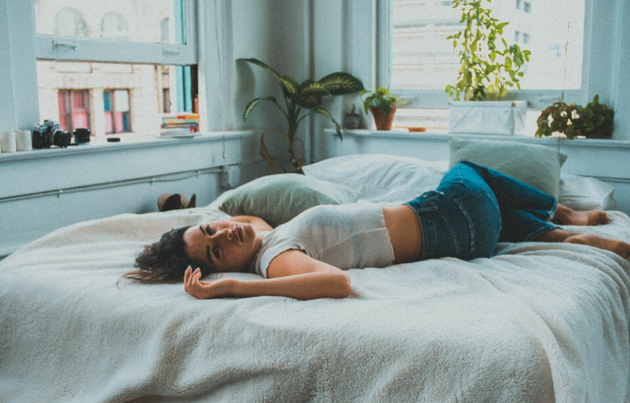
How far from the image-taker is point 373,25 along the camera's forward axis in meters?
3.67

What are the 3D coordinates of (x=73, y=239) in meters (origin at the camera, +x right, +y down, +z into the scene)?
(-0.88, 0.14, 2.06)

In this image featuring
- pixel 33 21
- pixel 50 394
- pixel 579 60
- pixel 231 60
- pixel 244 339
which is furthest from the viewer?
pixel 231 60

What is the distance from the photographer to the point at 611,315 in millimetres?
1577

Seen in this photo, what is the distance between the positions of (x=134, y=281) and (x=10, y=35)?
1455 mm

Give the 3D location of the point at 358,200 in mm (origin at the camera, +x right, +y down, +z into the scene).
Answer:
(209, -5, 2715)

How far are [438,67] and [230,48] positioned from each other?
1310mm

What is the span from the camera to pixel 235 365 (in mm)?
1300

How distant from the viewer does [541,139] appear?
9.76 feet

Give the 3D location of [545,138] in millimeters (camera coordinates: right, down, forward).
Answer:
(1211, -333, 2979)

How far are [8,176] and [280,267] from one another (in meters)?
1.47

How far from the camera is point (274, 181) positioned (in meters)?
2.51

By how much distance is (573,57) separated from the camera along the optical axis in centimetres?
303

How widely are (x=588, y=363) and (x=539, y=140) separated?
6.24ft

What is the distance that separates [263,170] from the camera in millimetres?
4000

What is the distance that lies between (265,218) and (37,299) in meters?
0.99

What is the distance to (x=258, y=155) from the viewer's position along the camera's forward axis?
3.93 metres

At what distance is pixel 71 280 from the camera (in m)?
1.70

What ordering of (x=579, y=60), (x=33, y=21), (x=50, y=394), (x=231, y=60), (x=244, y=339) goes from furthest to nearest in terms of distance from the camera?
(x=231, y=60) → (x=579, y=60) → (x=33, y=21) → (x=50, y=394) → (x=244, y=339)

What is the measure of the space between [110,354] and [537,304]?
1.10 metres

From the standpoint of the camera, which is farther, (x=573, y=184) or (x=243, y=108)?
(x=243, y=108)

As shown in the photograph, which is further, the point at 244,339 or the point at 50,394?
the point at 50,394

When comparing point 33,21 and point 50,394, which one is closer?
point 50,394
